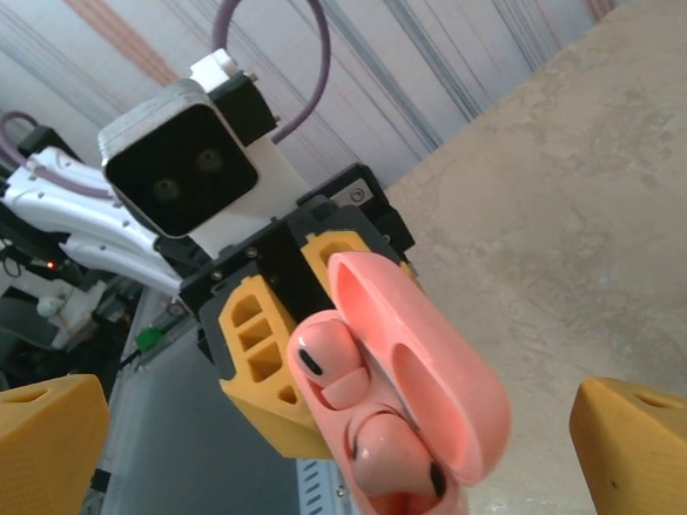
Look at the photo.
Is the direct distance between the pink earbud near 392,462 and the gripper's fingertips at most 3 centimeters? yes
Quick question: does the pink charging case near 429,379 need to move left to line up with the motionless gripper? yes
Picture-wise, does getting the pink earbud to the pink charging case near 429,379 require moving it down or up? up
